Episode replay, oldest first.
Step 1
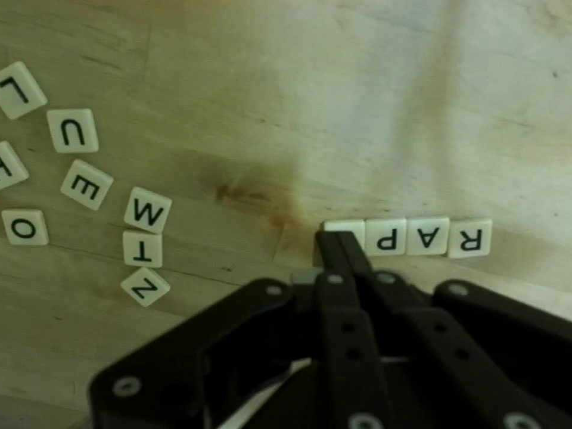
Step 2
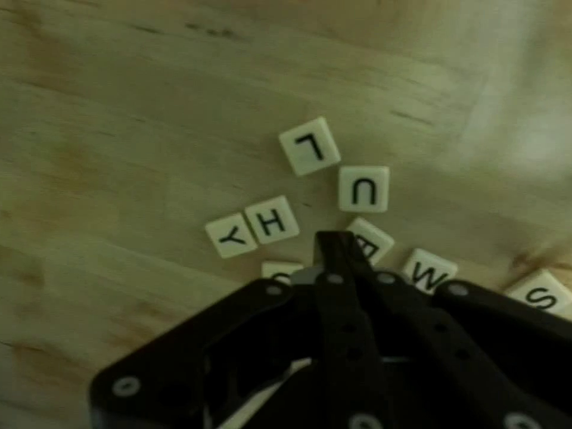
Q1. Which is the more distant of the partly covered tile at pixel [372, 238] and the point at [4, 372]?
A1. the point at [4, 372]

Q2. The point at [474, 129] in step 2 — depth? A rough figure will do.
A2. around 0.16 m

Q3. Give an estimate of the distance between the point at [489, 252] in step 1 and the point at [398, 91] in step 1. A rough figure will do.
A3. around 0.09 m

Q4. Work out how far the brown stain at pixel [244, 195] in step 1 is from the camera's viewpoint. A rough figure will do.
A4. around 0.20 m

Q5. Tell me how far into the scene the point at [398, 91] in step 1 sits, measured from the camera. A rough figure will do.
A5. around 0.18 m

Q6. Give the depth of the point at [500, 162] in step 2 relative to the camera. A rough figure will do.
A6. around 0.16 m

